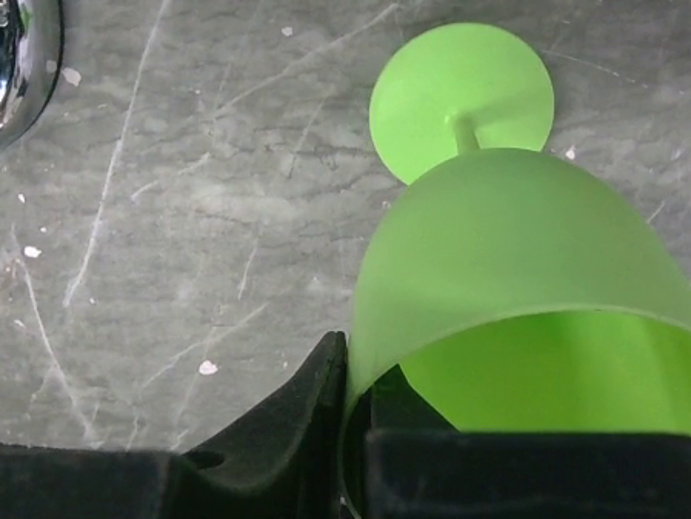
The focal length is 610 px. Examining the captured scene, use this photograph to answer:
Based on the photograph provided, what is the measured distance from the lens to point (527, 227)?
0.11 metres

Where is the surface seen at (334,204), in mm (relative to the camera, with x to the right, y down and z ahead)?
(-5, -26, 287)

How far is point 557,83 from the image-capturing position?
25.4 centimetres

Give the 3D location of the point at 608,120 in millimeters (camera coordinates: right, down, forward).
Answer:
(115, -61, 259)

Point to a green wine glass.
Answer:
(539, 262)

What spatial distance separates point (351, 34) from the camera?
0.25 meters

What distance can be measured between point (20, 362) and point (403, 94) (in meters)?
0.26

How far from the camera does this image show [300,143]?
27.6cm

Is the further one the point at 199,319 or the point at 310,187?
the point at 199,319

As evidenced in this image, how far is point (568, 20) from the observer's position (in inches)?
9.56

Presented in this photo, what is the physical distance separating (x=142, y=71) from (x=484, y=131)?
0.488 feet

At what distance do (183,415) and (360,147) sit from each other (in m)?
0.19

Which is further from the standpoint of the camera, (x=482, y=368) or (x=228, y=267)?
(x=228, y=267)

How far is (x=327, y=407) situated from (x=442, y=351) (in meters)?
0.07

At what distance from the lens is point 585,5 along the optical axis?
0.24 m

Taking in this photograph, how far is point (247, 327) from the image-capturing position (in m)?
0.32

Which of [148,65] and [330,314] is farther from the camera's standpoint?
[330,314]

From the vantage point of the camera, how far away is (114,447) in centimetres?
36.8
